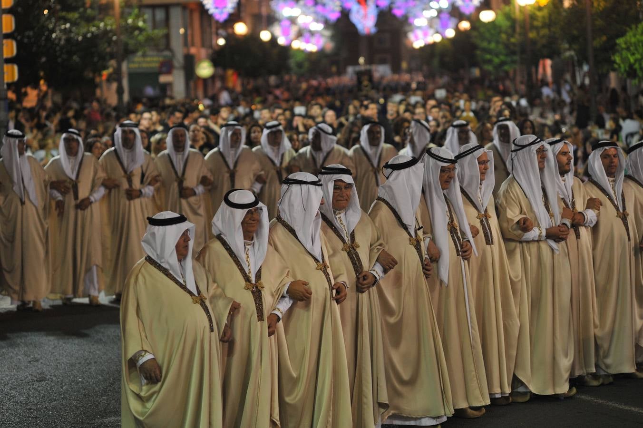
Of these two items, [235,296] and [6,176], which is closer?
[235,296]

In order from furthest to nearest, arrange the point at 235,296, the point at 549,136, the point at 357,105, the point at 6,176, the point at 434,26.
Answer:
the point at 434,26 > the point at 357,105 > the point at 549,136 > the point at 6,176 > the point at 235,296

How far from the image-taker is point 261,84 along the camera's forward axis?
72500 mm

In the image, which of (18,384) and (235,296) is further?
(18,384)

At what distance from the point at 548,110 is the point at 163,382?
28796 millimetres

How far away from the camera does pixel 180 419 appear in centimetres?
606

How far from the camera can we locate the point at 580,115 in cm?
2597

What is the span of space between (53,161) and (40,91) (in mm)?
20581

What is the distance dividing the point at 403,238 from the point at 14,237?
6.10m

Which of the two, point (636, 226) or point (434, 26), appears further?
point (434, 26)

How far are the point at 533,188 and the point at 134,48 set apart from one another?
29.3 meters

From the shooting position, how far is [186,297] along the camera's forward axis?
6.11 metres

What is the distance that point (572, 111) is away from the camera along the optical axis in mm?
30672

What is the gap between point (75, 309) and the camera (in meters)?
12.3

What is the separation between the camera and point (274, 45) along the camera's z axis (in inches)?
2827

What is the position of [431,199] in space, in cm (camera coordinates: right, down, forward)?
(82, -11, 782)

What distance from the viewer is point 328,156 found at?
14.1 m

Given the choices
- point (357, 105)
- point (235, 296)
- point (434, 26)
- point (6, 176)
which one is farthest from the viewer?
point (434, 26)

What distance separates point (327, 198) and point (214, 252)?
1052mm

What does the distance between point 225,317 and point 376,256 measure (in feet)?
4.64

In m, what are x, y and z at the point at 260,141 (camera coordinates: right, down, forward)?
(-0.90, -1.06, 15.50)

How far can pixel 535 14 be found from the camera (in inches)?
1628

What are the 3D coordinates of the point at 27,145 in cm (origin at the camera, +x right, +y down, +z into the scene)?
(-486, -114, 1745)
